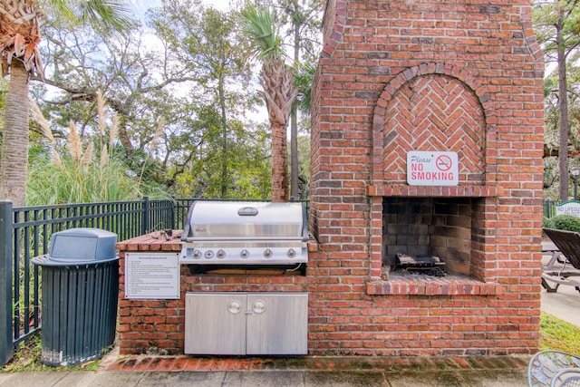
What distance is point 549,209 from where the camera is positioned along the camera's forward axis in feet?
40.4

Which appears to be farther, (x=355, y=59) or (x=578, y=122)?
(x=578, y=122)

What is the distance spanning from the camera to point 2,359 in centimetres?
276

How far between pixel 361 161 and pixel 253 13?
382 cm

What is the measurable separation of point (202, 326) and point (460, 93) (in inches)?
135

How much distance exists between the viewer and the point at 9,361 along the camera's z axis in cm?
283

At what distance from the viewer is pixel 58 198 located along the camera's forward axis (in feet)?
15.8

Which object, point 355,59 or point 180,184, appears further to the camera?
point 180,184

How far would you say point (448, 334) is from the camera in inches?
121

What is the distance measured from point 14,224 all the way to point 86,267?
78cm

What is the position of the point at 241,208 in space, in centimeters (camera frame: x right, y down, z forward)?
(-47, 15, 302)

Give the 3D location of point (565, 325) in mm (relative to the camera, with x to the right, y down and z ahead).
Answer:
(3304, 1589, 3736)

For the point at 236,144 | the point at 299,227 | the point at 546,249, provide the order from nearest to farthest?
the point at 299,227 → the point at 546,249 → the point at 236,144

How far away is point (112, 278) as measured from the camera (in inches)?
119

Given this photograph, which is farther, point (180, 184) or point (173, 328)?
point (180, 184)

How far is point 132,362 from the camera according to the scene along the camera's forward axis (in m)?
2.90

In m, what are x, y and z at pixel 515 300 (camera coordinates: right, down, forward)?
(2.25, 1.07, 3.11)

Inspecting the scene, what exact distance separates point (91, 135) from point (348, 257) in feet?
37.1

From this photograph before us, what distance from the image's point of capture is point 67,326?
276 centimetres

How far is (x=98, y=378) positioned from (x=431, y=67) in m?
4.20

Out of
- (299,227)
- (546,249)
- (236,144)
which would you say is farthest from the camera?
(236,144)

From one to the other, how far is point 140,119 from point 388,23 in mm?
9757

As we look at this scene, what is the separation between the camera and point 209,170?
34.1 ft
